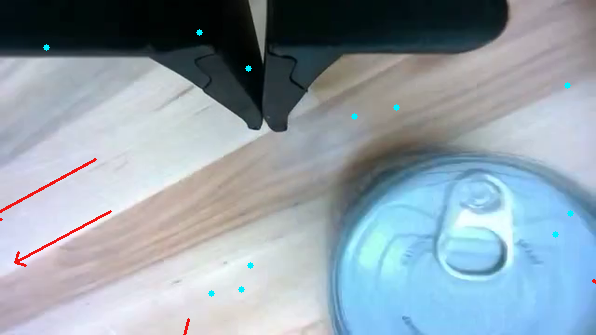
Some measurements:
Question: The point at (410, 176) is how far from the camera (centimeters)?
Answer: 10.3 cm

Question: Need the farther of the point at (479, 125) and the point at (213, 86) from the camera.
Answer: the point at (479, 125)

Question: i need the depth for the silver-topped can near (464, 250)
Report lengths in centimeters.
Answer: 10.1 cm

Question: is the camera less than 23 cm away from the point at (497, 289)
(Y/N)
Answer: Y

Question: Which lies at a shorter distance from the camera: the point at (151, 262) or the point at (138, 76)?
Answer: the point at (138, 76)

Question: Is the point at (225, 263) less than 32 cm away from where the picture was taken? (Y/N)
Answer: Y

